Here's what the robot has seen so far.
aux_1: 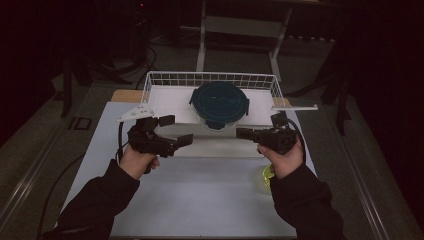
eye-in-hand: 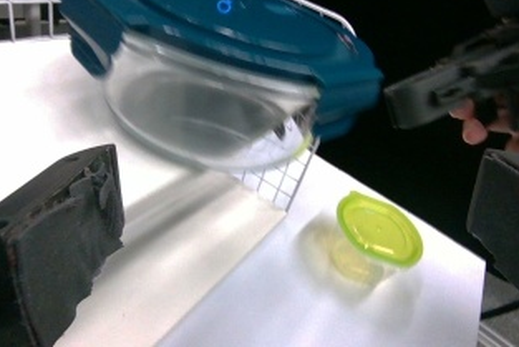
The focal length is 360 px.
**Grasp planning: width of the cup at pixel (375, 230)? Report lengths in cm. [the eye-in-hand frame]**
9.4 cm

